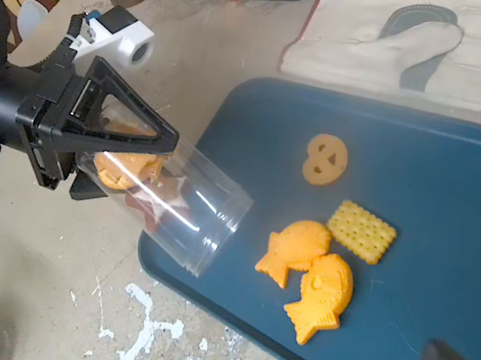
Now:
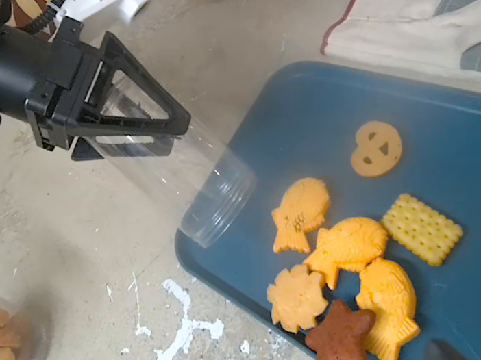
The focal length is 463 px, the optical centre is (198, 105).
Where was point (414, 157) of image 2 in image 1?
[358, 167]
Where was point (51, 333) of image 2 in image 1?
[15, 339]
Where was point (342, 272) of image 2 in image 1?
[291, 271]
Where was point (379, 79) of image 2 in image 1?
[329, 95]
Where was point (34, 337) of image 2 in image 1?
out of view
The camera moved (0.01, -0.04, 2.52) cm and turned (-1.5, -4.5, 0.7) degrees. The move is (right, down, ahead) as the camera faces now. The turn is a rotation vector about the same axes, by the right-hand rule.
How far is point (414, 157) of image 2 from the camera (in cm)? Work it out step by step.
Match in image 1: (358, 167)
Lens distortion: small
Without the rotation = (358, 167) rotated by (1.5, 4.5, -0.7) degrees = (400, 154)
Disparity in x = 400 − 414 = -14 px
Pixels from centre = 400 − 198 = 202 px
Depth = (focal length × move right − pixels from centre × move ahead) ÷ disparity = (463 × 0.01 − 202 × 2.52) ÷ (-14) = (4.63 − 509.04) ÷ (-14) = -504.41 ÷ (-14) = 36.0 cm
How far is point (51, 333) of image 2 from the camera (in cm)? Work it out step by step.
Match in image 1: (15, 339)
Lens distortion: small, but non-square pixels can throw off triangulation
Estimated depth ≈ 42.5 cm
